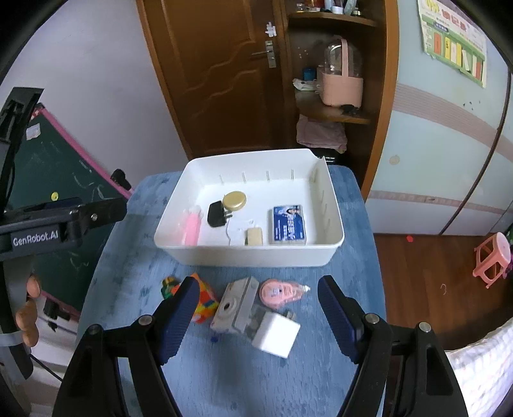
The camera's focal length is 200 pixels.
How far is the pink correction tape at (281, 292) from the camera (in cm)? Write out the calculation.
True size ≈ 4.3 cm
Edge pixels: (281, 308), (285, 281)
Size in pixels = √((285 - 281)² + (308 - 281)²) = 27 px
Distance = focal length × true size / size in pixels = 200 × 4.3 / 27 = 31.9 cm
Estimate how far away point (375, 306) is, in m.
0.27
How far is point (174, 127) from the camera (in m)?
1.28
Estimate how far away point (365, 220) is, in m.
0.37
